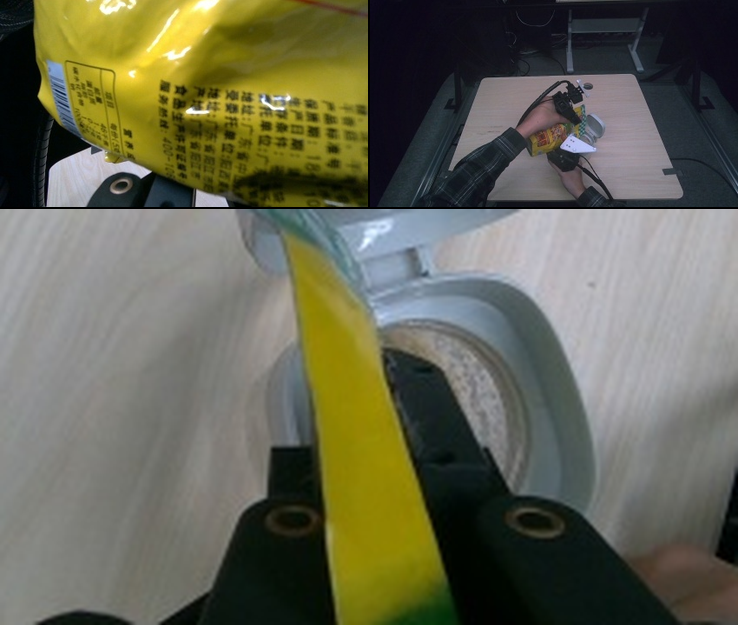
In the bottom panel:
Can you tell me which is farther away, the thin yellow strip @ (359,446) or the point at (127,291)?
(A) the thin yellow strip @ (359,446)
(B) the point at (127,291)
(B)
From the camera's viewpoint, is the point at (720,390) closer in than the point at (172,300)?
(A) No
(B) Yes
(A)
What's the distance to the point at (85,568) from the camera position?
(A) 82 mm
(B) 436 mm
(C) 250 mm
(D) 143 mm
(C)
depth from camera for the point at (391,494)
(A) 109 mm
(B) 160 mm
(C) 75 mm
(C)
depth of the point at (69,387)
(A) 168 mm
(B) 251 mm
(B)
Please tell me the depth of the point at (707,230) as seen from the camera.
(A) 313 mm
(B) 139 mm
(C) 208 mm
(A)
I want to know how far the point at (391,494) is from the thin yellow strip @ (359,446).
7 mm
How far apart are the point at (69,387) and the point at (172,300) in real space, point to point?
(A) 50 mm
(B) 33 mm
(C) 22 mm
(D) 15 mm
(A)
